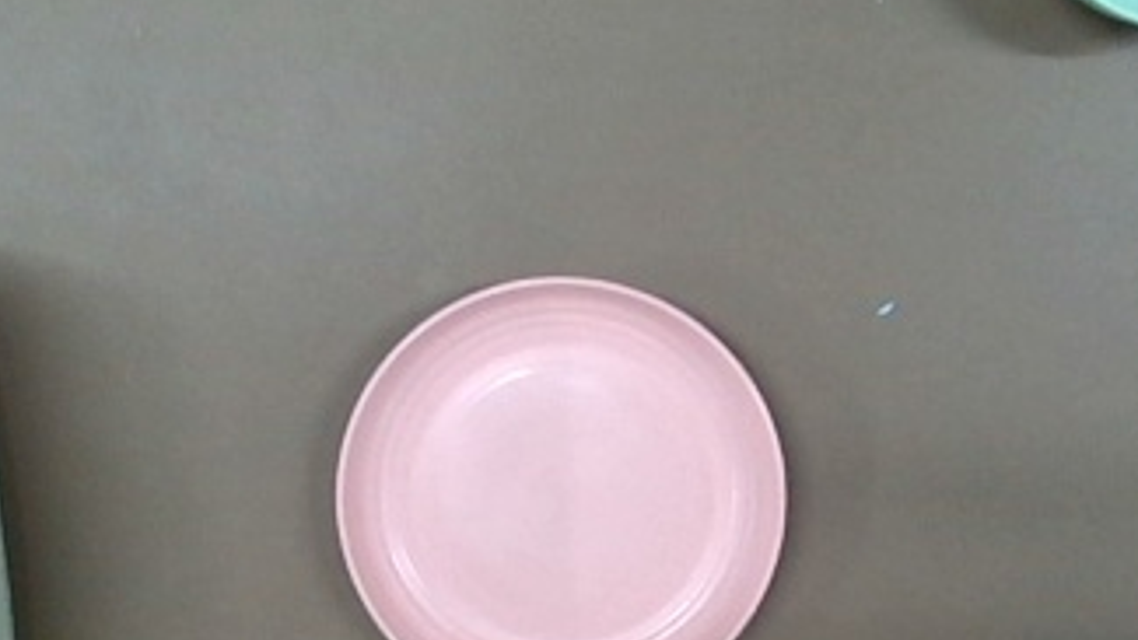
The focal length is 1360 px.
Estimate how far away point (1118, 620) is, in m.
0.62
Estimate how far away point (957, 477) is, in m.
0.61
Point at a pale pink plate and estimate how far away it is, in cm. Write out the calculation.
Pixel: (558, 498)
Opposite edges: (334, 498), (786, 498)
Apparent size = 786 - 334 = 452 px
Real size ≈ 20.2 cm
Distance from the camera = focal length · real size / apparent size = 1360 · 20.2 / 452 = 60.8 cm
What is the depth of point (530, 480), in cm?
62.0
